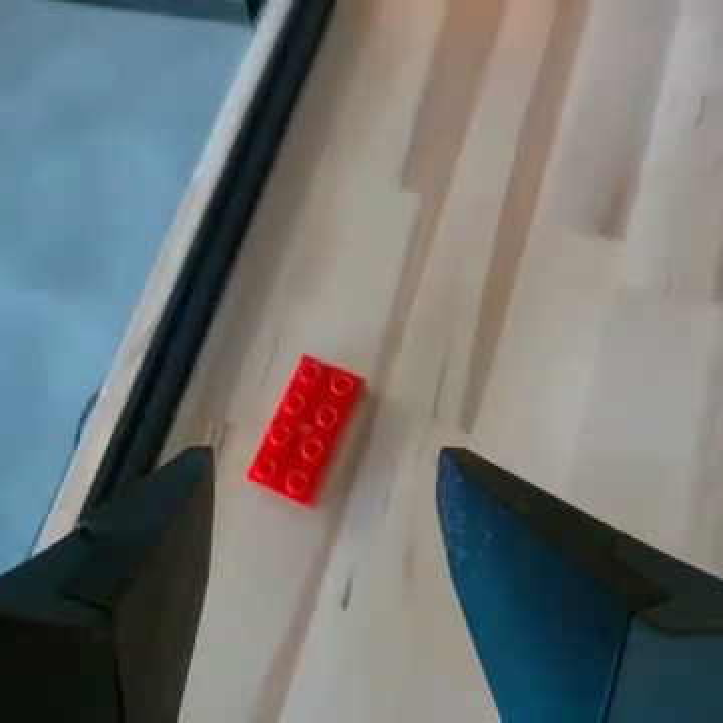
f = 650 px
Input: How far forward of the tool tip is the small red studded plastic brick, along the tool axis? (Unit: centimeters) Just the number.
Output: 17.9
